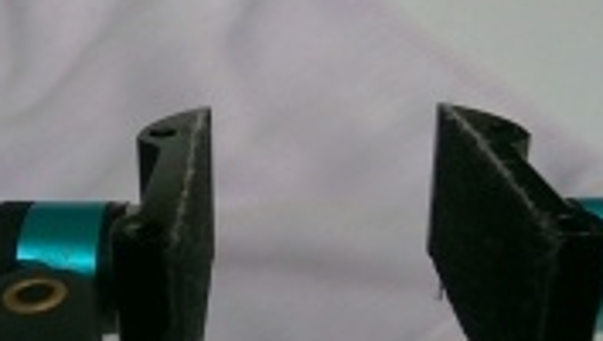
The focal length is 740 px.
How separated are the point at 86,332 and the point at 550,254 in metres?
0.044

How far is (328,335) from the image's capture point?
18.9 cm

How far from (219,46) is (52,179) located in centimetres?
6.6

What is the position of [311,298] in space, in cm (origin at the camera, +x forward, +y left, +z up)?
(19.3, -0.2, -3.3)

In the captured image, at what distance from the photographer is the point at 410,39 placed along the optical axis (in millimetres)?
232

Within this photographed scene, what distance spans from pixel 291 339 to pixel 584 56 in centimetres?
12.5

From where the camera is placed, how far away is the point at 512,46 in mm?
232

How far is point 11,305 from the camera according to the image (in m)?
0.066

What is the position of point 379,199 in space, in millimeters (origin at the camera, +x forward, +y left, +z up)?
(206, -21, -8)

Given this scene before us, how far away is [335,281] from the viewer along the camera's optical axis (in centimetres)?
19.5

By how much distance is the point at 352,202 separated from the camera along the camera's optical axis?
20.6 centimetres

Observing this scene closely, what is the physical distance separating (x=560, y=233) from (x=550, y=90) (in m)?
0.162

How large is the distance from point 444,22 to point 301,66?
48 mm

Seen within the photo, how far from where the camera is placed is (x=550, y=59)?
9.04 inches

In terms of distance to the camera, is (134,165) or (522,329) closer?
(522,329)

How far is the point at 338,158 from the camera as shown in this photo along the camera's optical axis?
0.696 ft

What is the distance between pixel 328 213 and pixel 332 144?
0.070 ft

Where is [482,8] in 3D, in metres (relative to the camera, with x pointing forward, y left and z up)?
(0.239, -0.057, 0.052)

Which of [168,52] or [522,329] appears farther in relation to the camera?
[168,52]

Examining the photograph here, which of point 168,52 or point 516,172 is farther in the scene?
point 168,52

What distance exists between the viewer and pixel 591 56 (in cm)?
23.1
